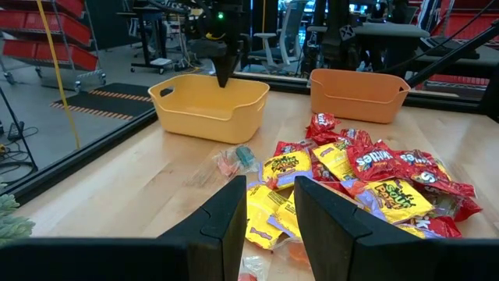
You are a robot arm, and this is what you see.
With the red sweet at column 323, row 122 and the candy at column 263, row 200 compared, the object at the greater distance from the fingertips is the red sweet.
The red sweet sits, compared with the green plant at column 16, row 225, to the right in the photo.
Vertical direction in the photo, the red sweet to the green plant: down.
Camera depth of the red sweet relative to the green plant: farther.
